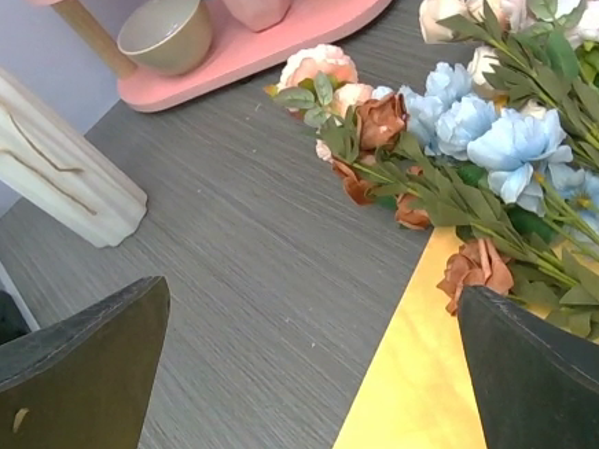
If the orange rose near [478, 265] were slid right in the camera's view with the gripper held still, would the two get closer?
no
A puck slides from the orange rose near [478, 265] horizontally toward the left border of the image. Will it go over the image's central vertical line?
yes
